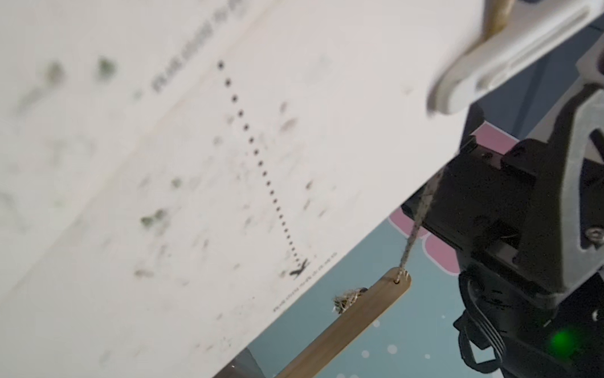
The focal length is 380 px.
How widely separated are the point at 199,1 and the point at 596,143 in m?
0.186

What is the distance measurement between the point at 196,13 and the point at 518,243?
20.9 centimetres

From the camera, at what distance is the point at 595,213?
0.196 m

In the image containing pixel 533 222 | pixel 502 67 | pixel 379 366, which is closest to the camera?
pixel 502 67

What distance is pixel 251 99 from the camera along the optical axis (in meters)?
0.082

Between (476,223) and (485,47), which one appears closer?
(485,47)

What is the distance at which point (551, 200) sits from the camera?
194 millimetres

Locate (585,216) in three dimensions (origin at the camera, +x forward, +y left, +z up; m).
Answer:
(0.196, -0.120, -0.013)

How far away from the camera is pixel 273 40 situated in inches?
3.08

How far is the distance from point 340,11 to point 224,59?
3.1cm

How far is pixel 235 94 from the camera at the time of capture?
0.078m

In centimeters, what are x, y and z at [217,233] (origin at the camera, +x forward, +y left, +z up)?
(10.6, 2.4, -1.2)

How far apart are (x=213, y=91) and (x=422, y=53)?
0.068m

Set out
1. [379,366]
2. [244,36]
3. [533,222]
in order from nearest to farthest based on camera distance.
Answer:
[244,36], [533,222], [379,366]

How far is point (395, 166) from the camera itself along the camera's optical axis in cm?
15.1

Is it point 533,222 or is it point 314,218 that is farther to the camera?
point 533,222

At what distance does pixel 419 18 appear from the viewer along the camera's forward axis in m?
0.109

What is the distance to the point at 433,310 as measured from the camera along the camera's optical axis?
2.707 feet

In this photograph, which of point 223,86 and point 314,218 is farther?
point 314,218

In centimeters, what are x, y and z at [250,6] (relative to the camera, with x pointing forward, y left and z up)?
(6.9, 1.0, 2.9)

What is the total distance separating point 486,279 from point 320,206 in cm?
16.4

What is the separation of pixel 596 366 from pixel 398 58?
24.9cm

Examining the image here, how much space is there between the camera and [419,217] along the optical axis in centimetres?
25.2
